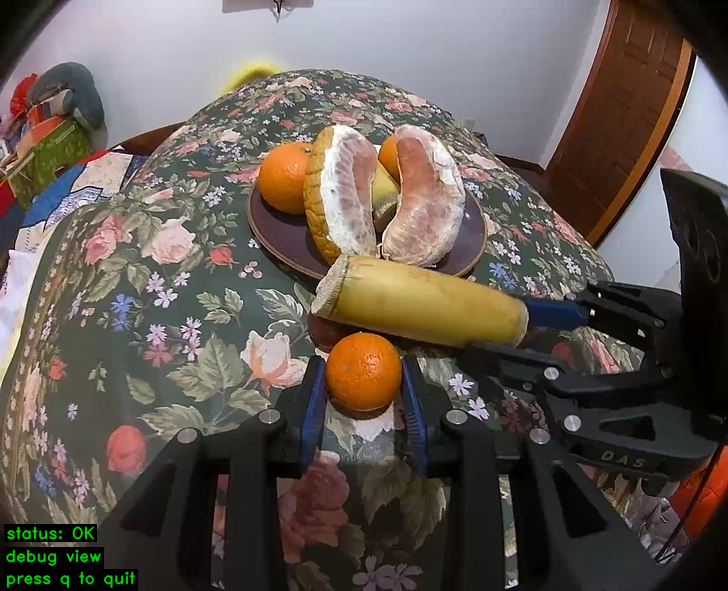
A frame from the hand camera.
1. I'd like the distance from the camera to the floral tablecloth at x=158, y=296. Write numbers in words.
one hundred forty millimetres
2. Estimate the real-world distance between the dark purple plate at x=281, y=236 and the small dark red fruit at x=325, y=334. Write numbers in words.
eighty-one millimetres
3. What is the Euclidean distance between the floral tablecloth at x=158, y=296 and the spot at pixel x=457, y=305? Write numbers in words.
one hundred seventy-two millimetres
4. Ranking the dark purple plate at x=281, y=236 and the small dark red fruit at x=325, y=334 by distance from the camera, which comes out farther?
the dark purple plate
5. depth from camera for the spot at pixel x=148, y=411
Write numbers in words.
ninety-six millimetres
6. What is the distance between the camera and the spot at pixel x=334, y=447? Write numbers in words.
one hundred ten millimetres
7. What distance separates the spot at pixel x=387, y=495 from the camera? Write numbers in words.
ninety-eight millimetres
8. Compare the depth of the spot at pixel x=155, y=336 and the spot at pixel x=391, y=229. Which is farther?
the spot at pixel x=391, y=229
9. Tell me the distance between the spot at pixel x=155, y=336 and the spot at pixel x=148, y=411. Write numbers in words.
forty-four millimetres
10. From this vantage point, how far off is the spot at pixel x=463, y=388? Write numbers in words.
one hundred thirty-seven millimetres
